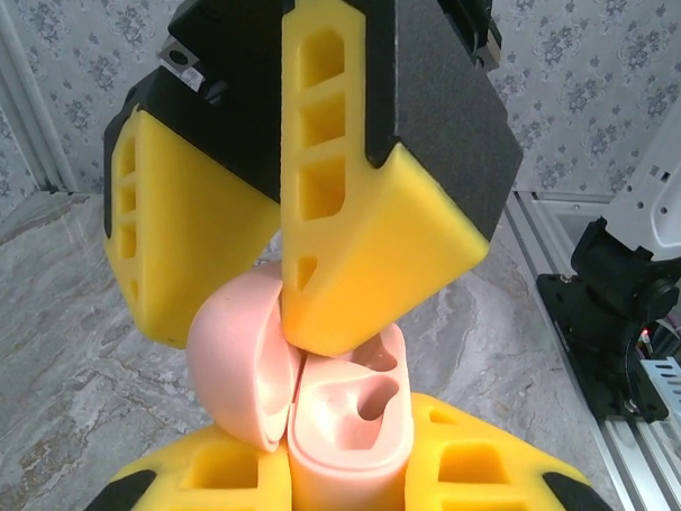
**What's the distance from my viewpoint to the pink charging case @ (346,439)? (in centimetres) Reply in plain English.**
Relative to the camera, the pink charging case @ (346,439) sits at a depth of 7.2 cm.

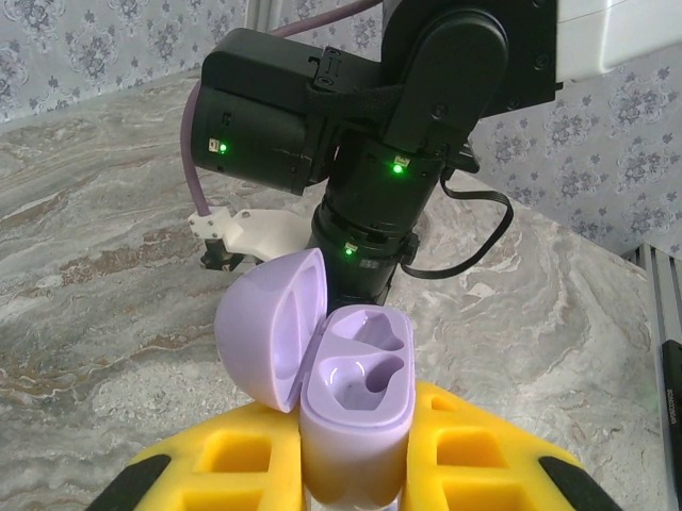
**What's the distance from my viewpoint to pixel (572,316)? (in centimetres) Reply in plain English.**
Relative to the camera, pixel (572,316) sits at a depth of 47.2 cm.

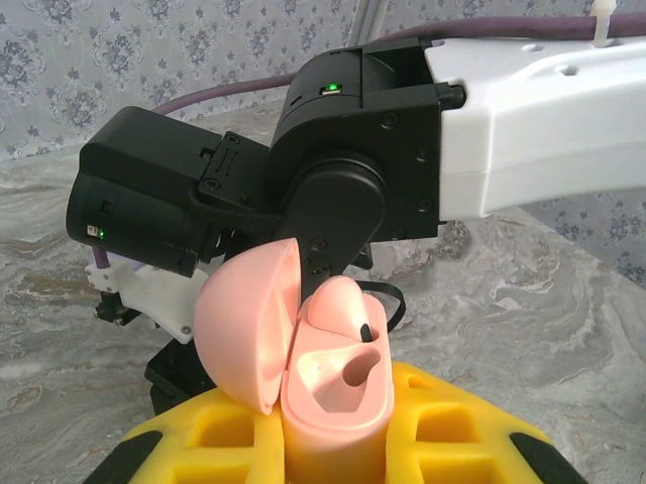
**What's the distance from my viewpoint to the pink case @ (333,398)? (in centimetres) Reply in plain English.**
Relative to the camera, the pink case @ (333,398) sits at a depth of 7.3 cm.

